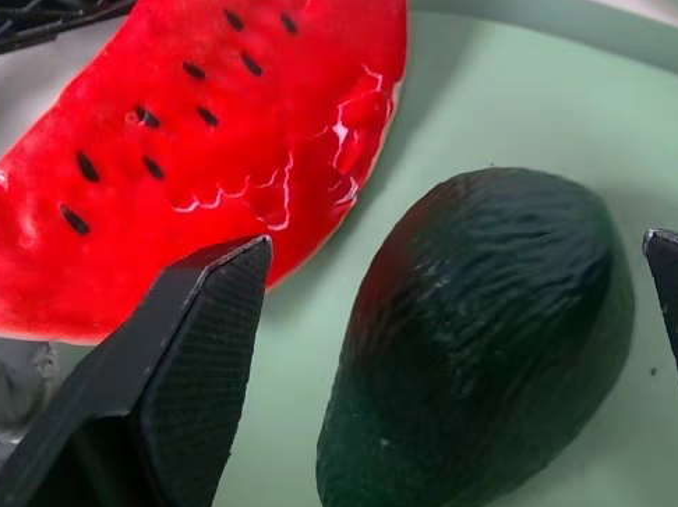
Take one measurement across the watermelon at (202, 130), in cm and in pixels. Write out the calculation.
Real span ≈ 8.0 cm
Endpoints: (103, 49), (329, 234)
Span in the image = sqrt((329 - 103)^2 + (234 - 49)^2) = 292 px
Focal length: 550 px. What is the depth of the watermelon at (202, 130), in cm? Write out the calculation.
Depth = focal length * real span / span in the image = 550 * 8.0 / 292 = 15.1 cm
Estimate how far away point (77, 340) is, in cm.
14.2
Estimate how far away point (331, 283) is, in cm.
17.3
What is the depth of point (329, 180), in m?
0.17
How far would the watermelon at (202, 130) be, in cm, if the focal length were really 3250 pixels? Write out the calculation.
Depth = focal length * real span / span in the image = 3250 * 8.0 / 292 = 89.0 cm
